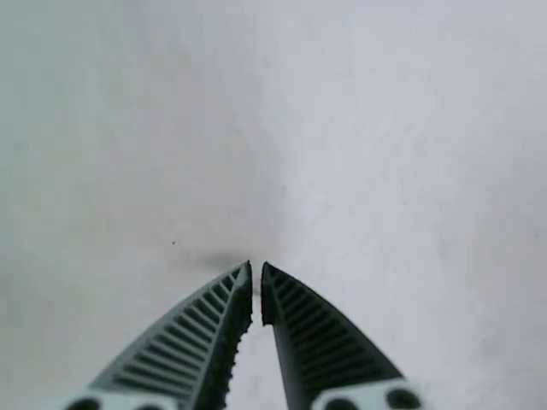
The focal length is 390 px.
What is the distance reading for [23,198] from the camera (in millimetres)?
121

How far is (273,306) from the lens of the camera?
10.7cm

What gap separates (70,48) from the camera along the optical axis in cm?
11.4

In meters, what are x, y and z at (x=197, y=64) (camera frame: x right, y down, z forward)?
(-0.023, -0.043, 0.117)

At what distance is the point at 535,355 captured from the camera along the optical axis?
0.141m

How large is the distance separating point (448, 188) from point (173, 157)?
3.55 inches

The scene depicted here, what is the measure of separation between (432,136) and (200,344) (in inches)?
3.73

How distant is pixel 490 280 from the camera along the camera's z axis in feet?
0.443

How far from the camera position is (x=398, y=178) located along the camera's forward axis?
0.127 m

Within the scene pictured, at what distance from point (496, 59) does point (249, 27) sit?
0.078 meters

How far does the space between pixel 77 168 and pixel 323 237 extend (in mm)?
81

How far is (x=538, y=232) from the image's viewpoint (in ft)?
0.437

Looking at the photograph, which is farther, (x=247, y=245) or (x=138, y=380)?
(x=247, y=245)

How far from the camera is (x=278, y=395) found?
0.137 m

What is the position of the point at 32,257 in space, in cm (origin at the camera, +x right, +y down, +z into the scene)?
(-7.7, 1.6, 12.4)

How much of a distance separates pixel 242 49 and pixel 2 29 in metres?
0.070

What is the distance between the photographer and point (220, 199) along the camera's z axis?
125 millimetres

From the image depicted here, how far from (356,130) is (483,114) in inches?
1.63

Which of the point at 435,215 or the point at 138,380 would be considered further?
the point at 435,215

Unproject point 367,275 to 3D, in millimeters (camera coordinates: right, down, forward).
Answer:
(32, 24, 132)

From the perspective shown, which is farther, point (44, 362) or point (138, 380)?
point (44, 362)
